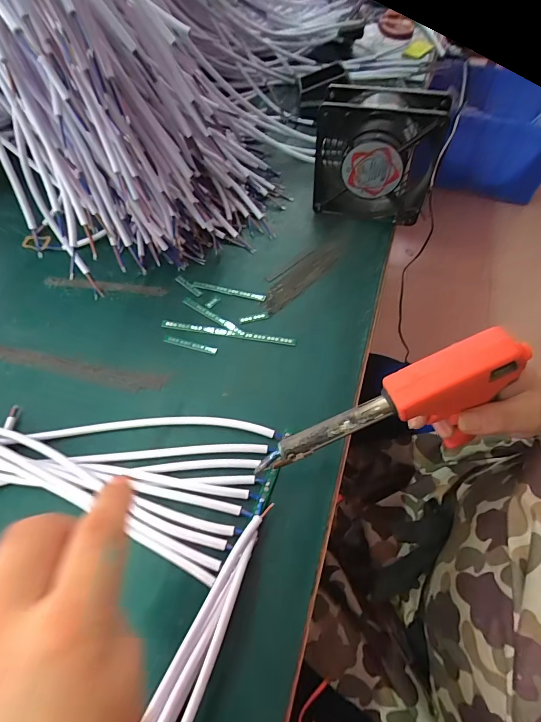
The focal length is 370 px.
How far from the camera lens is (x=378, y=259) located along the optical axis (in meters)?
0.403

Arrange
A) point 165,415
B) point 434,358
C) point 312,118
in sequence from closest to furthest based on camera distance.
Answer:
1. point 434,358
2. point 165,415
3. point 312,118

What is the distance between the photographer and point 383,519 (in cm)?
42.2

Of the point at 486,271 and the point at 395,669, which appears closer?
the point at 395,669

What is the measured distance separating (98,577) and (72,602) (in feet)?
0.037

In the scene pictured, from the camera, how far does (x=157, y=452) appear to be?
0.998ft

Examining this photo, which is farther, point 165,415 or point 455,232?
point 455,232

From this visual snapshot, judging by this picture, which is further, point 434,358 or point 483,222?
point 483,222

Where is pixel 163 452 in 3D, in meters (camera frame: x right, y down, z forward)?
(-0.087, 0.074, 0.304)

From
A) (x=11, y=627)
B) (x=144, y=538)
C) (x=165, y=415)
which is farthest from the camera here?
(x=165, y=415)

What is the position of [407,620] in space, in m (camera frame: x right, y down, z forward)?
(0.127, 0.241, 0.345)

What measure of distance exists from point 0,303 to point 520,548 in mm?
532

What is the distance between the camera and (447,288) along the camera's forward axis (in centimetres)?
156.9

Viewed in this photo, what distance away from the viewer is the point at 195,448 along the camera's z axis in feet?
0.996

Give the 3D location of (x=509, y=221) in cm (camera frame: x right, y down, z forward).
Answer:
(97.7, -56.9, 152.4)

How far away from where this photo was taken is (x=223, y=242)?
42.8 cm

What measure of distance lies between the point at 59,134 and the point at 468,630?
502 millimetres

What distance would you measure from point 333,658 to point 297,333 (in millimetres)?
311

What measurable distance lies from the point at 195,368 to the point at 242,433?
3.14 inches

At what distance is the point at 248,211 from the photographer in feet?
1.443

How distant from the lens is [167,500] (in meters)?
0.281

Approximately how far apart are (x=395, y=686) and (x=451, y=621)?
0.372ft

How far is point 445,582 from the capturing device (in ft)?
0.987
